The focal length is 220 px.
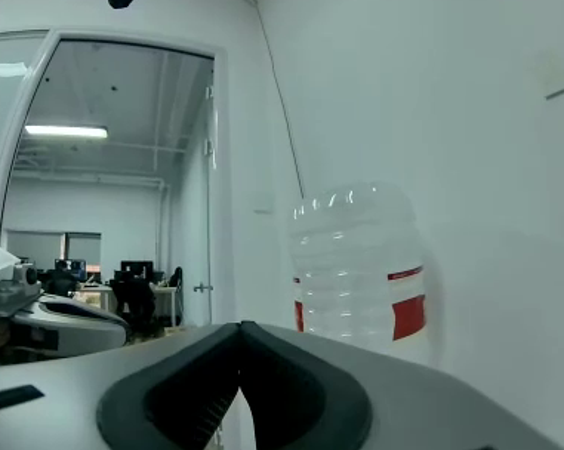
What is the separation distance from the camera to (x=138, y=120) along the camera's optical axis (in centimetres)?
291.0

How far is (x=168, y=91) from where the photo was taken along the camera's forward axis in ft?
7.707

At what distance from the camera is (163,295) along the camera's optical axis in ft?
11.527

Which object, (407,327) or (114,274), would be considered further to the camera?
(114,274)

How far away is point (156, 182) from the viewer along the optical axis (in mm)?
3910

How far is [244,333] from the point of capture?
100 millimetres

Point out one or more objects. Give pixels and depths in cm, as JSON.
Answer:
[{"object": "bottle", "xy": [360, 265], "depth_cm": 32.8}]

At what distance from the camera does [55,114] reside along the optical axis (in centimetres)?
220.8

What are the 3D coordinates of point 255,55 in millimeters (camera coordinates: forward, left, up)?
(1127, 124, 1011)

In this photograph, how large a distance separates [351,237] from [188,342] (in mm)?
293

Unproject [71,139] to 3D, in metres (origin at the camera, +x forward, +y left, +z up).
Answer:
(2.534, 3.409, 1.410)

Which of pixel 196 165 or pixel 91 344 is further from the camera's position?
pixel 196 165

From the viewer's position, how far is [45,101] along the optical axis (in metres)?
1.933

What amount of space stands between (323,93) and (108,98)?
3392mm

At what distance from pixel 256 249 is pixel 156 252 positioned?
12.146 ft

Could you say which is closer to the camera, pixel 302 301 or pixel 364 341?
pixel 364 341

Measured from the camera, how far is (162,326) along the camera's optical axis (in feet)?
11.008

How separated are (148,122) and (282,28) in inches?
120.91
